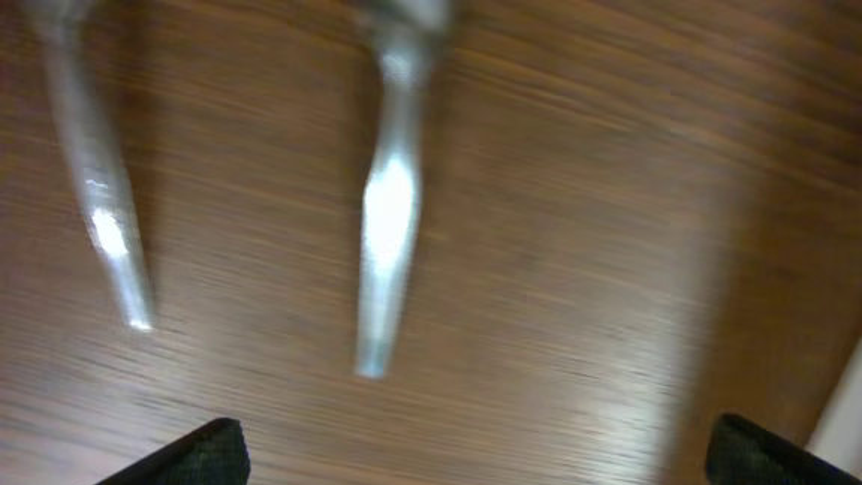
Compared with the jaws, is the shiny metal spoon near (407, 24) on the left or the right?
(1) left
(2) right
(1)
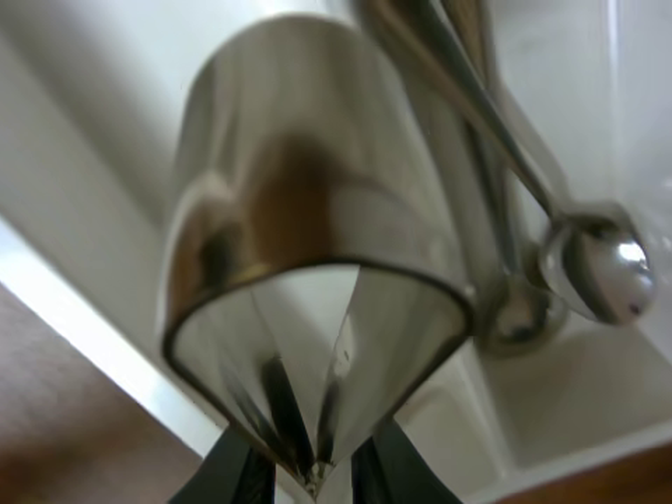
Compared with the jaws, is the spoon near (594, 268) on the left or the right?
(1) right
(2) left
(1)
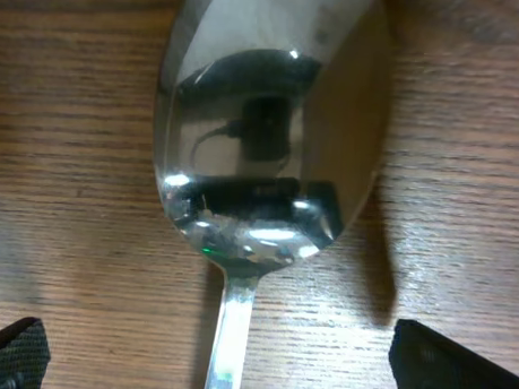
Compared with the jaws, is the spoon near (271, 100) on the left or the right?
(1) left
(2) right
(2)
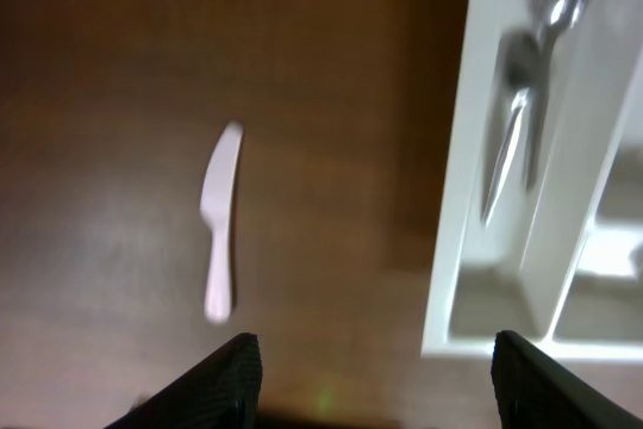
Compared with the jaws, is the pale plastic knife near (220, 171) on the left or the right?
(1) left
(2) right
(1)
